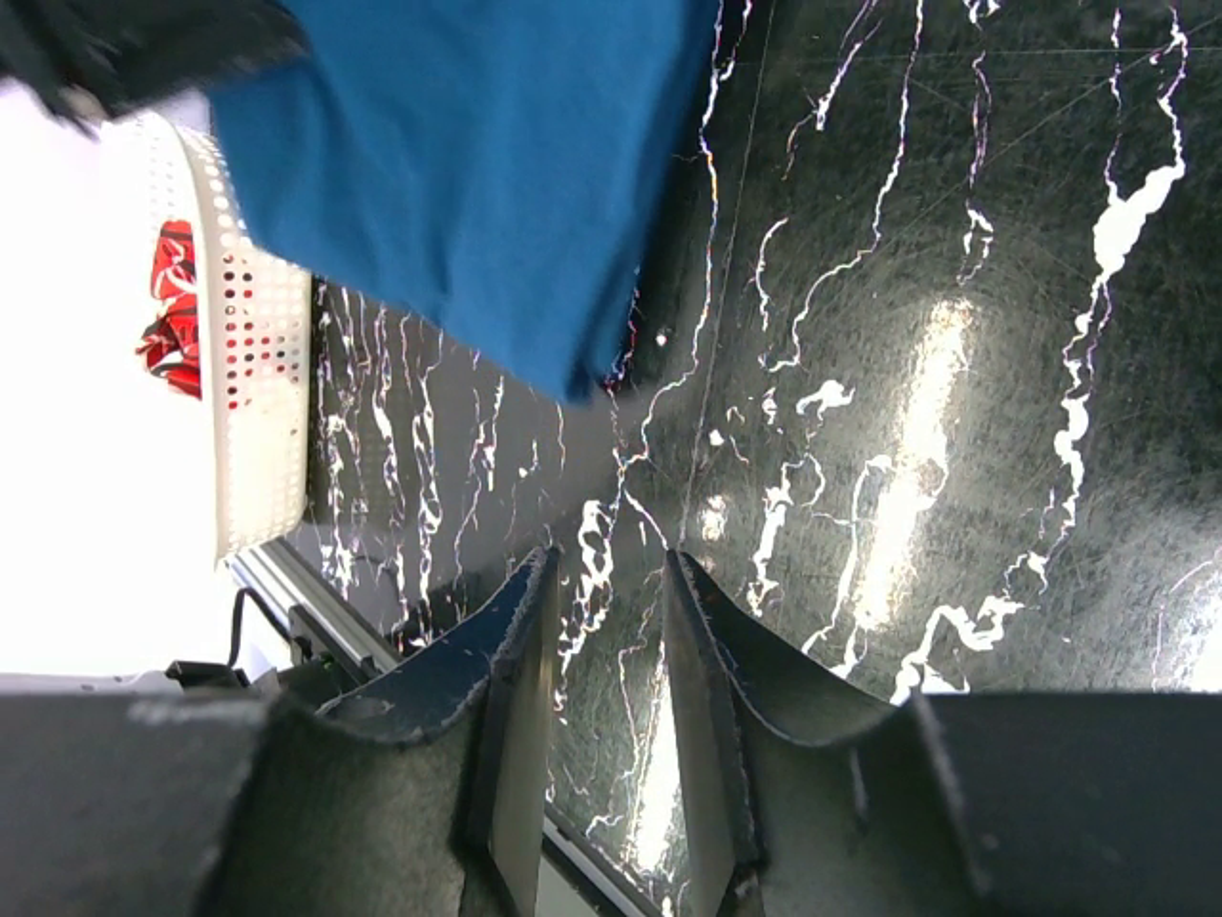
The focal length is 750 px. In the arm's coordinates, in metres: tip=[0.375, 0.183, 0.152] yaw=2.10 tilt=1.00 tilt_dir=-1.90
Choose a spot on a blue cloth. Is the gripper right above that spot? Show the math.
Blue cloth: at (461, 161)
Spot straight below the gripper: (920, 470)
Gap right in the image ≈ -0.190 m
Gap up in the image ≈ 0.119 m
Image right, in the arm's axes = (cos(yaw), sin(yaw)) = (cos(2.10), sin(2.10)) = (-0.505, 0.863)
Image up, in the arm's axes = (-sin(yaw), cos(yaw)) = (-0.863, -0.505)
Move = gap right * image right + gap up * image up = -0.190 * (-0.505, 0.863) + 0.119 * (-0.863, -0.505) = (-0.007, -0.224) m
Goal = tip + move = (0.375, 0.183) + (-0.007, -0.224) = (0.368, -0.041) m
Length of the move = sqrt((-0.007)^2 + (-0.224)^2) = 0.224 m
Lined up (within 0.02 m)? 0.224 >= 0.02, so no
